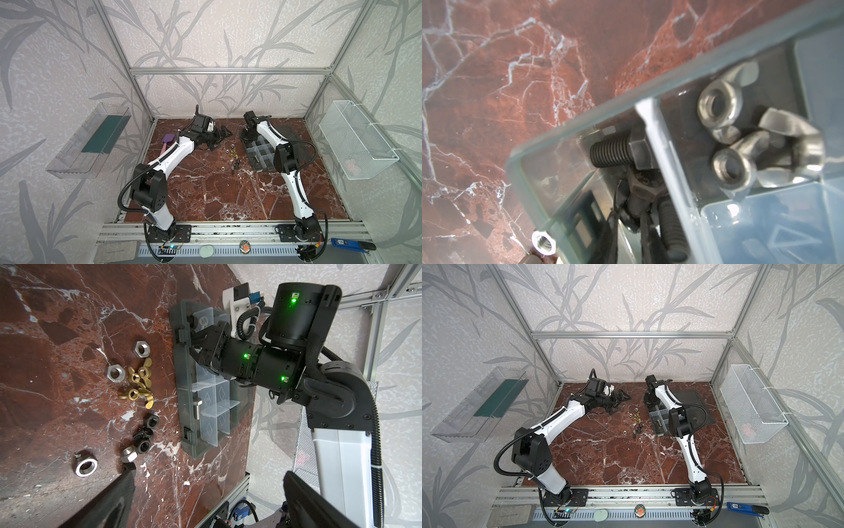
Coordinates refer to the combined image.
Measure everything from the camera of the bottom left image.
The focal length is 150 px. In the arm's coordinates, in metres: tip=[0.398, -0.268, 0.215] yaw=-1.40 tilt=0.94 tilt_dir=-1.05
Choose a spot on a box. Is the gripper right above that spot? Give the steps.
Box: at (182, 396)
Going straight down, the gripper lands at: (97, 416)
Offset right in the image ≈ 0.143 m
Offset up in the image ≈ 0.008 m
Image right, in the arm's axes = (cos(yaw), sin(yaw)) = (cos(-1.40), sin(-1.40)) = (0.170, -0.985)
Image up, in the arm's axes = (-sin(yaw), cos(yaw)) = (0.985, 0.170)
Move = offset right * image right + offset up * image up = 0.143 * (0.170, -0.985) + 0.008 * (0.985, 0.170) = (0.032, -0.139) m
Target = tip + move = (0.398, -0.268) + (0.032, -0.139) = (0.430, -0.407) m
Distance to move = sqrt(0.032^2 + (-0.139)^2) = 0.143 m
Lined up (within 0.02 m)? 0.143 >= 0.02, so no
